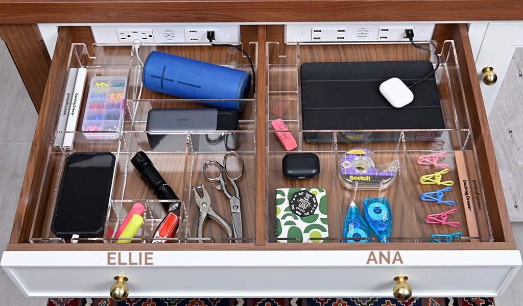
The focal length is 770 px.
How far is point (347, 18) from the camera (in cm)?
135.5
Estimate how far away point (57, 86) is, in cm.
134.3
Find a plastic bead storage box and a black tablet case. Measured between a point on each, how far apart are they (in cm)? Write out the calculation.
Plastic bead storage box: at (104, 107), depth ≈ 136.9 cm
Black tablet case: at (365, 97), depth ≈ 136.2 cm
Difference across the image ≈ 46.4 cm
Depth difference = 136.9 − 136.2 = 0.7 cm
Distance = √(difference across the image² + depth difference²) = √(46.4² + 0.7²) = 46.4 cm
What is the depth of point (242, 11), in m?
1.341
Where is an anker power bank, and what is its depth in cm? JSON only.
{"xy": [186, 124], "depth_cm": 131.9}
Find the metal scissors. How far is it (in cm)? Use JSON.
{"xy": [225, 192], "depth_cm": 129.5}
